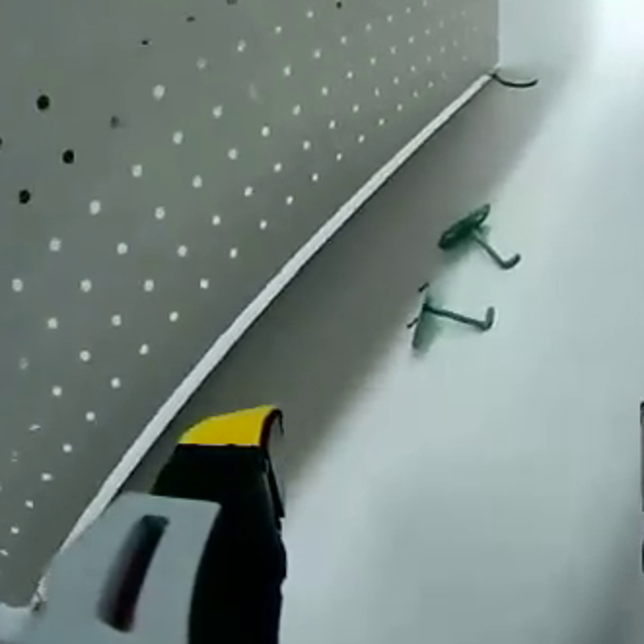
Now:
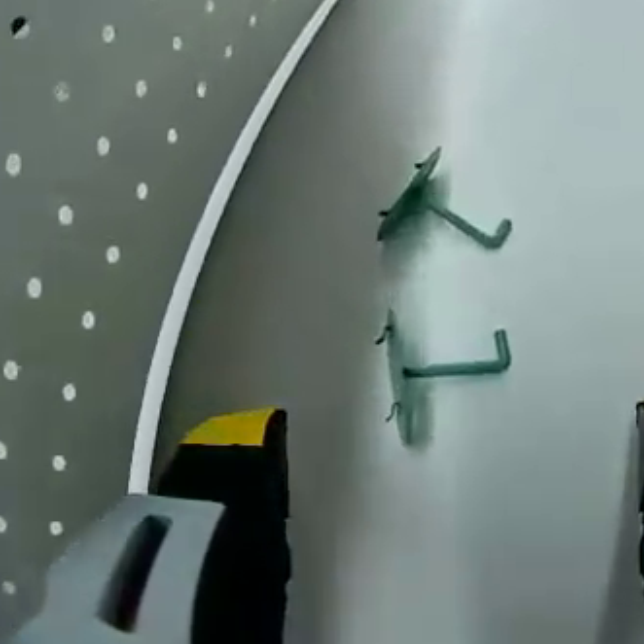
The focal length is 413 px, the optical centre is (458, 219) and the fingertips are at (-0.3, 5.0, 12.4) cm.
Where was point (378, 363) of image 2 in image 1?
[414, 303]
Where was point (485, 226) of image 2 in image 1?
[503, 255]
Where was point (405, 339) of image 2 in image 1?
[434, 297]
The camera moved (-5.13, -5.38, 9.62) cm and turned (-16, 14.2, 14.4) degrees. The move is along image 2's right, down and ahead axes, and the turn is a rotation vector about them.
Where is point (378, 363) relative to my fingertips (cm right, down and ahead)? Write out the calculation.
In image 1: (414, 303)
Lens distortion: small
Without the rotation = (414, 303) rotated by (16, -14.2, -14.4) degrees = (317, 210)
Parallax in y = 210 − 363 = -153 px
Pixels from centre = 210 − 219 = -9 px
Depth = (focal length × move down − pixels from centre × move ahead) / parallax = (413 × (-5.38) − (-9) × 9.62) / (-153) = (-2221.94 − (-86.58)) / (-153) = -2135.36 / (-153) = 14.0 cm
Right of the camera ≈ -2.9 cm
Down from the camera ≈ 5.1 cm
Offset = (right, down, depth) − fingertips = (-2.9, 5.1, 14.0) − (-0.3, 5.0, 12.4) = (-2.6, 0.1, 1.6) cm
Is that point where the fingertips would close? maybe
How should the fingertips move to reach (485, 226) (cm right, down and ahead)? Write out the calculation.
In image 1: (503, 255)
Lens distortion: small
Without the rotation = (503, 255) rotated by (16, -14.2, -14.4) degrees = (393, 140)
Parallax in x = 393 − 485 = -92 px
Pixels from centre = 393 − 458 = -65 px
Depth = (focal length × move right − pixels from centre × move ahead) / parallax = (413 × (-5.13) − (-65) × 9.62) / (-92) = (-2118.69 − (-625.3)) / (-92) = -1493.39 / (-92) = 16.2 cm
Right of the camera = (x − centre x) × depth / focal length = (485 − 458) × 16.2 / 413 = 1.1 cm
Down from the camera = (y − centre y) × depth / focal length = (226 − 219) × 16.2 / 413 = 0.3 cm
Offset = (right, down, depth) − fingertips = (1.1, 0.3, 16.2) − (-0.3, 5.0, 12.4) = (1.4, -4.7, 3.8) cm
Is that point where the fingertips would close? no
